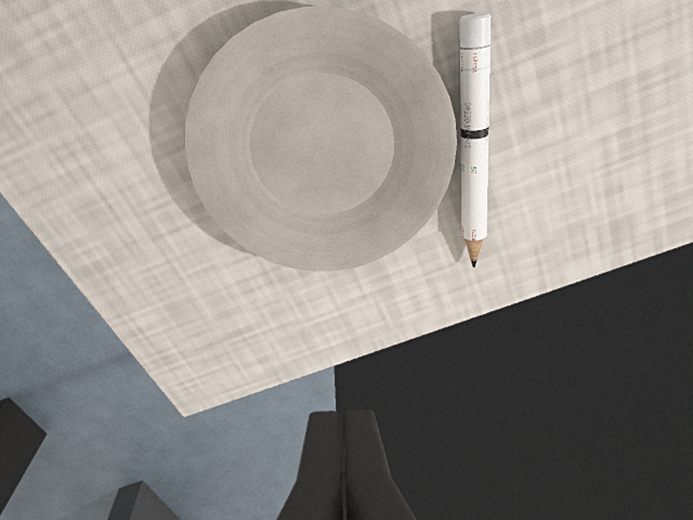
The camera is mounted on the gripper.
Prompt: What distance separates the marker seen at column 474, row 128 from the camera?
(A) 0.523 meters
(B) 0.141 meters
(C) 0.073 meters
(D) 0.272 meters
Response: D

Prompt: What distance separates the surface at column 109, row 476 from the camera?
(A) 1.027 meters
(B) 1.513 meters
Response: B

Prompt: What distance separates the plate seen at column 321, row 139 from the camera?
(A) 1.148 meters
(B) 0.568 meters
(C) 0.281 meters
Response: C

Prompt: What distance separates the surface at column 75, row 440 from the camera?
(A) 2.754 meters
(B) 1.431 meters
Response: B

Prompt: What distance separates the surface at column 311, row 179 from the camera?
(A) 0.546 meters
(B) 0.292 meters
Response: B

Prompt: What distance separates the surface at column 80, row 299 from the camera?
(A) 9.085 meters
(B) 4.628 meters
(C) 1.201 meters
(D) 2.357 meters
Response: C

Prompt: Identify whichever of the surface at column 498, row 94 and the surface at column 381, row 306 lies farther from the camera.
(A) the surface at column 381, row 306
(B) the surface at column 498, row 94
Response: A

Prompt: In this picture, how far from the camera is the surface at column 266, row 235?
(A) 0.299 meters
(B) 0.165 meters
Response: A

